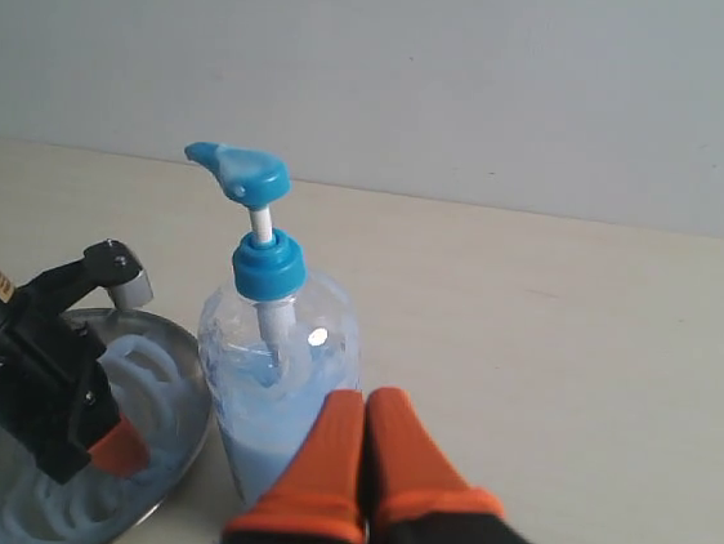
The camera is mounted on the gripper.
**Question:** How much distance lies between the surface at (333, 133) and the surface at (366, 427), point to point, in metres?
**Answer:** About 0.653 m

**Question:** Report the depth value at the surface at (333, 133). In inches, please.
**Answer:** About 28.6 in

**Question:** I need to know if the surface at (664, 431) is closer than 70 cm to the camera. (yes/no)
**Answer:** Yes

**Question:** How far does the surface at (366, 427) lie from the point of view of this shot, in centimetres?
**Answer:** About 10.1 cm

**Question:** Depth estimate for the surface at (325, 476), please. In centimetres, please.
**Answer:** About 8.6 cm

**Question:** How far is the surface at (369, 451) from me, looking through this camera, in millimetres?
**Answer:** About 100 mm

